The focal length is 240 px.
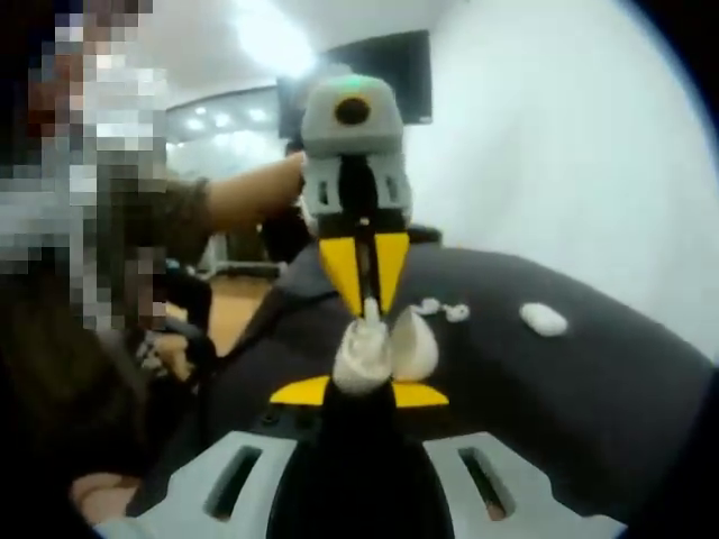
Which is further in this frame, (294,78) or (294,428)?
(294,78)

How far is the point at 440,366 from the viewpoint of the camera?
0.151 meters

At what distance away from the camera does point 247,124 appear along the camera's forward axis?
231.6cm

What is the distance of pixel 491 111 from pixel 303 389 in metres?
1.147

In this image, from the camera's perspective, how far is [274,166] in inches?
10.53

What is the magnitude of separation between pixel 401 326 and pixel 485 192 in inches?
39.86

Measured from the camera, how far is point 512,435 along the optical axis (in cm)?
8.3

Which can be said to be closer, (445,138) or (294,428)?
(294,428)

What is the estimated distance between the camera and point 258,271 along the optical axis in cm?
237.3

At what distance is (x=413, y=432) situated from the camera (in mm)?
63

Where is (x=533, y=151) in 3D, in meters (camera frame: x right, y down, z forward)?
(0.587, -0.406, 0.563)

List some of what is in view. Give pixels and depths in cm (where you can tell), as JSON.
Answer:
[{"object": "black table", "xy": [584, 393]}, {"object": "white earphone", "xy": [369, 317], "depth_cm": 12.5}, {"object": "closed white case", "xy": [545, 320], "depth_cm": 18.5}, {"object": "open white charging case", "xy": [380, 346], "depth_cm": 11.0}]

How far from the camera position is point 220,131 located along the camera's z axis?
2.293 meters

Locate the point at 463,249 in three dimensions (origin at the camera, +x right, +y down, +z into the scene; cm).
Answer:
(33.8, -7.0, 71.6)

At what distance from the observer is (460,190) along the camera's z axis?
43.99 inches

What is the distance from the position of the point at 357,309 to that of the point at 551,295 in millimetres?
377

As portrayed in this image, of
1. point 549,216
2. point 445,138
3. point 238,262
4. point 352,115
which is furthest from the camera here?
point 238,262

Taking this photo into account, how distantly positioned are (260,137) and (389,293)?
10.022 feet
